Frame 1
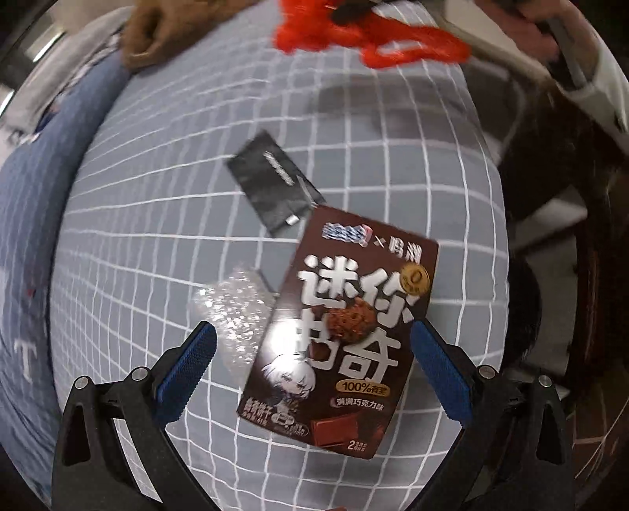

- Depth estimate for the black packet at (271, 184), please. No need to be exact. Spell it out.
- twenty-three centimetres
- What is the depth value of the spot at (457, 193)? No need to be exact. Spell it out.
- eighteen centimetres
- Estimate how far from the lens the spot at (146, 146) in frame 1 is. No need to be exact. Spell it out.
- thirty-one centimetres
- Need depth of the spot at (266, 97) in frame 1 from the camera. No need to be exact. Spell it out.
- twenty-six centimetres
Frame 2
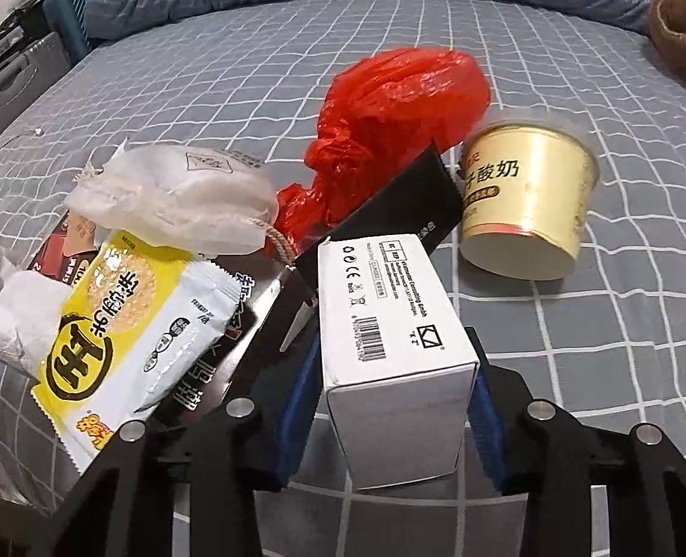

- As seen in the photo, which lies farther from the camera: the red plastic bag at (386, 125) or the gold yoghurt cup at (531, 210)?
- the red plastic bag
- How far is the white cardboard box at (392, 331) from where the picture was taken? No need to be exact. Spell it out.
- ten centimetres
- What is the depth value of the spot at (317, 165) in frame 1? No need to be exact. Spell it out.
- twenty-two centimetres
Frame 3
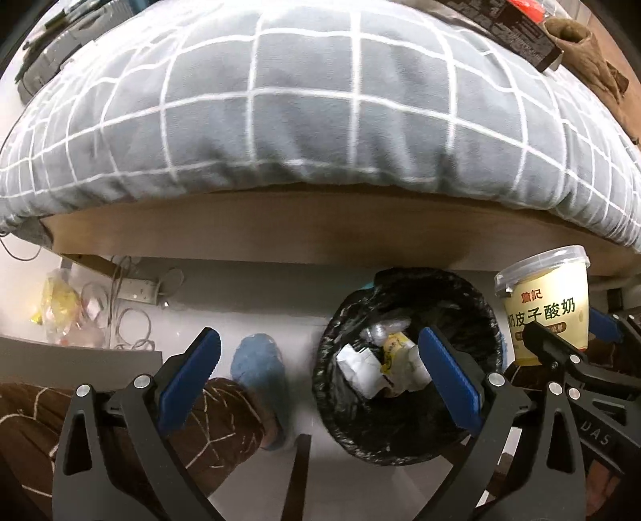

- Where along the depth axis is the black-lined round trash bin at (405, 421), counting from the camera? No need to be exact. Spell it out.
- thirty-two centimetres
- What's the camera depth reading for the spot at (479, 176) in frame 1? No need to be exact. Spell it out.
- nineteen centimetres
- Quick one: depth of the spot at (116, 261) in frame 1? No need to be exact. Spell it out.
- twenty-seven centimetres
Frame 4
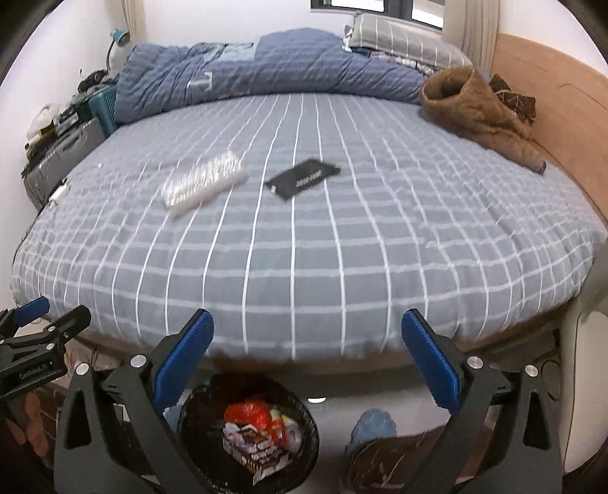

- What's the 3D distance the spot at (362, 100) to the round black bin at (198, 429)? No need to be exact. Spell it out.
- one hundred fifteen centimetres
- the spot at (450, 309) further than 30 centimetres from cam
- no
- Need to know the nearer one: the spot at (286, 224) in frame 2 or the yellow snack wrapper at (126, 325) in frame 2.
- the yellow snack wrapper at (126, 325) in frame 2
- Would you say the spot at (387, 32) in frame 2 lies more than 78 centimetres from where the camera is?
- no
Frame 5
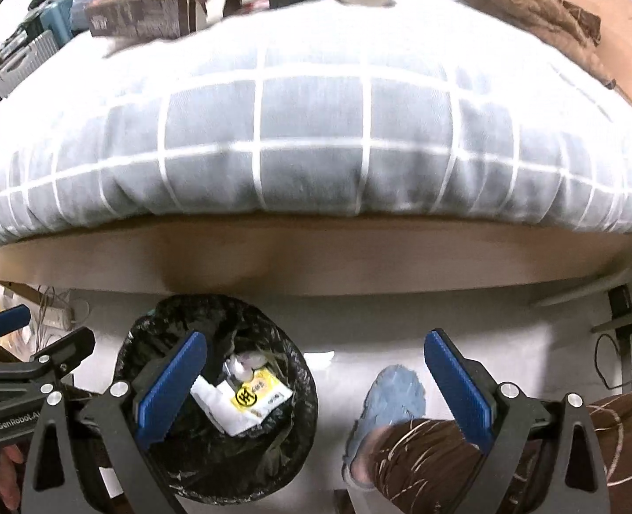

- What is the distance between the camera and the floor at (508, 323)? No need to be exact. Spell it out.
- fifty-five centimetres
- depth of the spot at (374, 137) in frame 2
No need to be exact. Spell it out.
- nineteen centimetres
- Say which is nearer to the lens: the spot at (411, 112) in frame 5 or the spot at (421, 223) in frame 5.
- the spot at (411, 112) in frame 5
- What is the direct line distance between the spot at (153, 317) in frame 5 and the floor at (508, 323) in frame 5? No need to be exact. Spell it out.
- seventy-five centimetres
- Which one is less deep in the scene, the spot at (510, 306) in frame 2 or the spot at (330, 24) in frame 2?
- the spot at (510, 306) in frame 2
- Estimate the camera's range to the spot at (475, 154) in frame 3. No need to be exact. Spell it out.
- nine centimetres
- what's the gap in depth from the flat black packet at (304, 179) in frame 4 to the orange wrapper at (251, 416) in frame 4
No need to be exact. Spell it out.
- seven centimetres
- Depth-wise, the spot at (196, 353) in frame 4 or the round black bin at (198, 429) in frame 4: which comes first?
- the spot at (196, 353) in frame 4
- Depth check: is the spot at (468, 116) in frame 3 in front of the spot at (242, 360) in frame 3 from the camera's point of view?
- yes
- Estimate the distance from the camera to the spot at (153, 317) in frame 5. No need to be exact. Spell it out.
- thirty-one centimetres
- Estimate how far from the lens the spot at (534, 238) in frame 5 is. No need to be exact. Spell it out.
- twenty-one centimetres
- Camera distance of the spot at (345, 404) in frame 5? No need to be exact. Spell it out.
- forty-eight centimetres
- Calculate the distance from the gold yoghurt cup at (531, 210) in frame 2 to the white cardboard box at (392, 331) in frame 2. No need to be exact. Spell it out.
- ten centimetres
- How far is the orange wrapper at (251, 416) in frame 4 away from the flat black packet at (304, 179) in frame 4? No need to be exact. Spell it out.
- fifty-two centimetres
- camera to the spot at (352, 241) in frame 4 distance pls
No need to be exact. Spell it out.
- twenty-six centimetres
